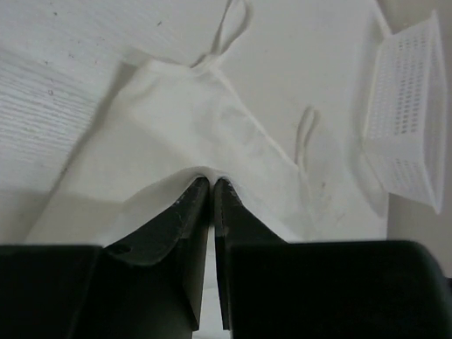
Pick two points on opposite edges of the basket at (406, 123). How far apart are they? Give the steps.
Actual span ≈ 33.6 cm
Opposite edges: (402, 196), (410, 27)
Apparent span = sqrt((410 - 402)^2 + (196 - 27)^2) = 169 px
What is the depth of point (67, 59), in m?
0.198
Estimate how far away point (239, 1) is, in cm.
32.9
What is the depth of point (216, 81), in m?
0.302
